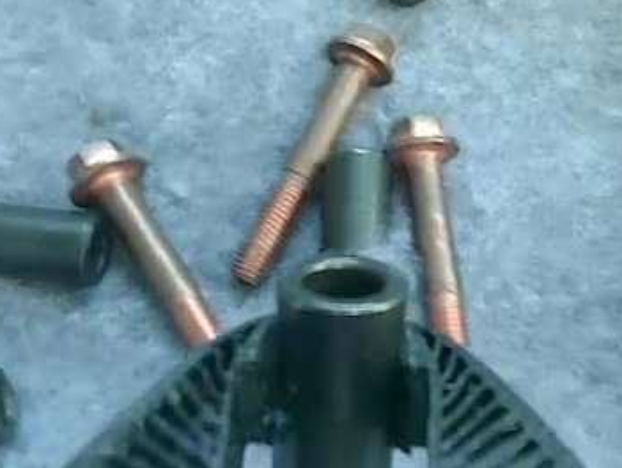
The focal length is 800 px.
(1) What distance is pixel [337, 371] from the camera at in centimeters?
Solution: 10.9
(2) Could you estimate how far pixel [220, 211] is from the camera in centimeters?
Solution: 21.0
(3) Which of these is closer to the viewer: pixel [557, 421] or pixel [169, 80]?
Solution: pixel [557, 421]
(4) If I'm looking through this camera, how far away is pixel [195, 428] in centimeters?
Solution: 10.0
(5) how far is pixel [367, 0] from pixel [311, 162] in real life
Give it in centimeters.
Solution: 5.9
